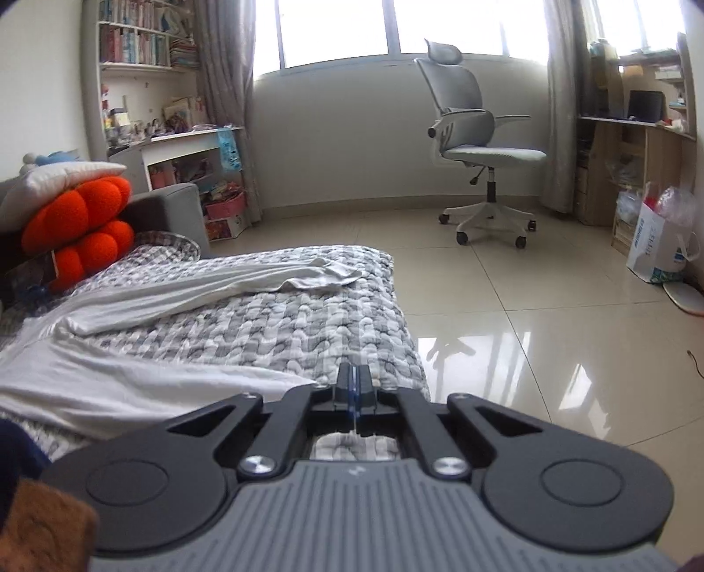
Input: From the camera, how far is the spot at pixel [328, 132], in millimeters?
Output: 2017 mm
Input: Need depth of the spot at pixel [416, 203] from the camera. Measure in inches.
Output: 85.4 in
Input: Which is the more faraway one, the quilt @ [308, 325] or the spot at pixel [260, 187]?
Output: The spot at pixel [260, 187]
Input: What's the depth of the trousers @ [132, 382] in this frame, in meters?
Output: 0.271 m
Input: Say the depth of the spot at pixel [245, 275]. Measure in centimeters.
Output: 45.5 cm
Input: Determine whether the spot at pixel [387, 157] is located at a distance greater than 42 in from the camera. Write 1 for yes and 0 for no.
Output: 1
